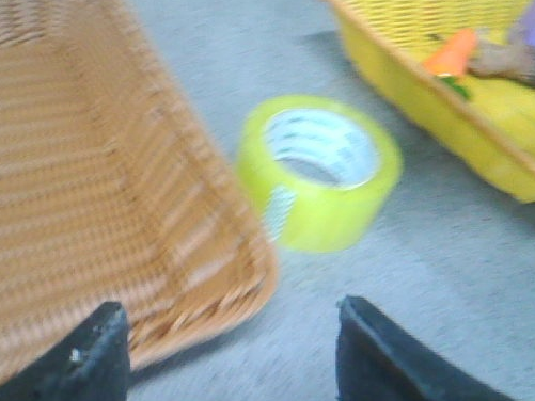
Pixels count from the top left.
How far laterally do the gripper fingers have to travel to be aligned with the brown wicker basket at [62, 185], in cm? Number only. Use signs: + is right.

-10.2

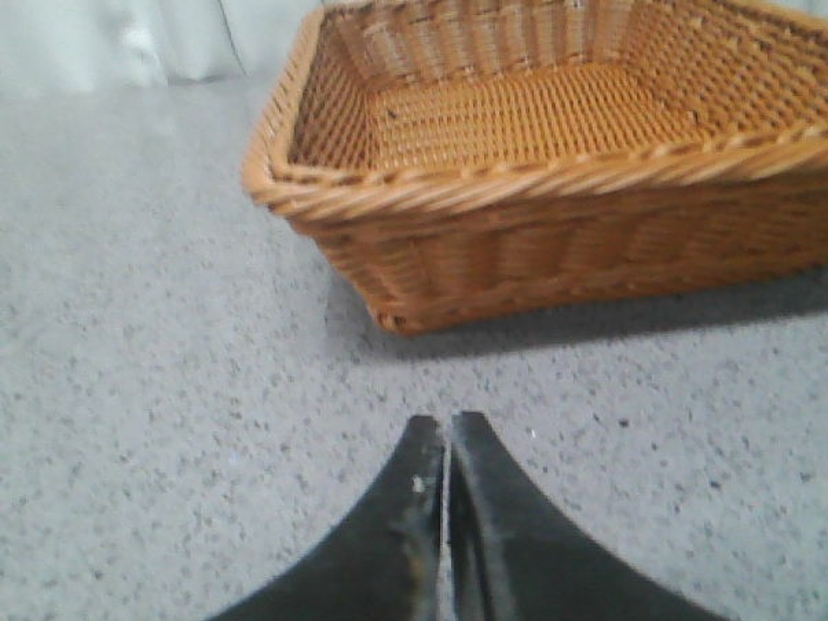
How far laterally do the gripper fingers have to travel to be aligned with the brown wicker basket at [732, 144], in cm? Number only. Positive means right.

+8.2

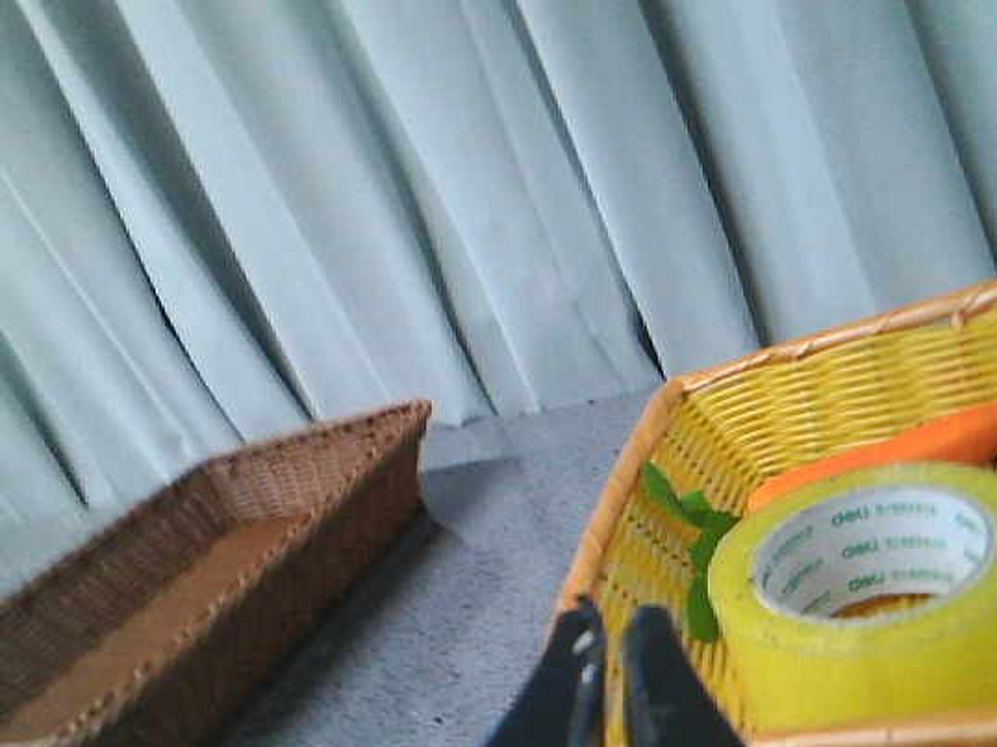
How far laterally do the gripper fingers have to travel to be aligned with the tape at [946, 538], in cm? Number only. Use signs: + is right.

+12.8

